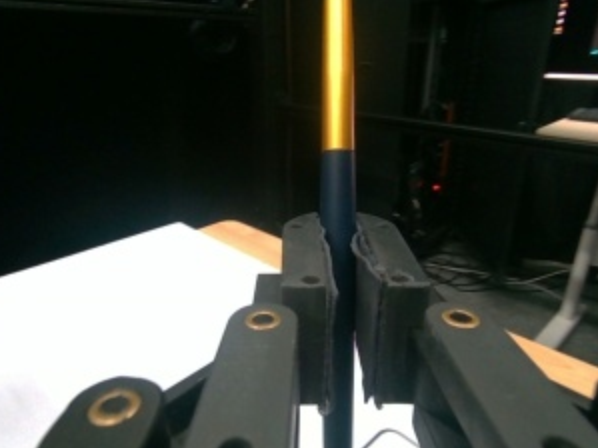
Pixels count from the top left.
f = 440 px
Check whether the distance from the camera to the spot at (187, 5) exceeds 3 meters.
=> nope
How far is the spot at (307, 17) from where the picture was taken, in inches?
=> ~57.1 inches
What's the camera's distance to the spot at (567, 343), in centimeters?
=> ~143.2 centimeters
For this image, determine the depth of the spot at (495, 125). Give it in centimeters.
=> ~158.9 centimeters
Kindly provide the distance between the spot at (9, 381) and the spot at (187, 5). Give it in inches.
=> ~46.2 inches
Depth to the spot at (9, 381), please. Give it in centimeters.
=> ~36.1 centimeters
